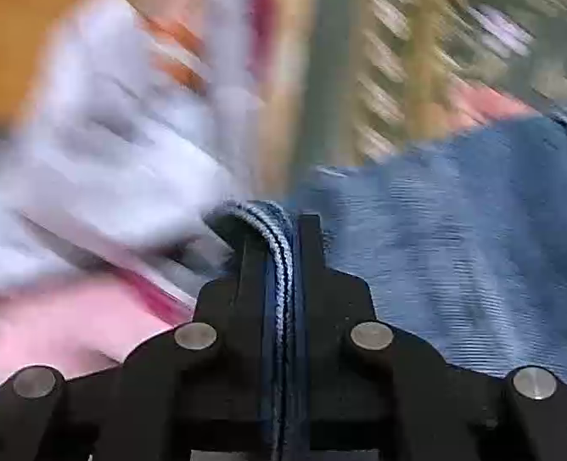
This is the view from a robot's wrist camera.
<question>Could you tell me how far apart the spot at pixel (54, 315) and the spot at pixel (393, 168) really are?</question>
<answer>~0.242 m</answer>
<question>Which lies at a shorter distance from the camera: the spot at pixel (199, 160) or the spot at pixel (494, 94)?</question>
<answer>The spot at pixel (494, 94)</answer>
<question>Measure how far the spot at pixel (527, 173) and the spot at pixel (494, 94) are from each other.</question>
<answer>~0.081 m</answer>
<question>the spot at pixel (393, 168) further than 0.1 m from cam
Return a boolean.</question>
<answer>True</answer>
<question>Could you estimate how far the spot at pixel (527, 173) is from the camera?</question>
<answer>~0.136 m</answer>
<question>From the camera, how far is the spot at pixel (221, 155)?</question>
<answer>~0.283 m</answer>
<question>If I'm looking through this camera, how far away is the spot at pixel (54, 315)?</question>
<answer>~0.299 m</answer>
<question>Could you estimate how far the spot at pixel (78, 53) is from the camera?</question>
<answer>~0.226 m</answer>
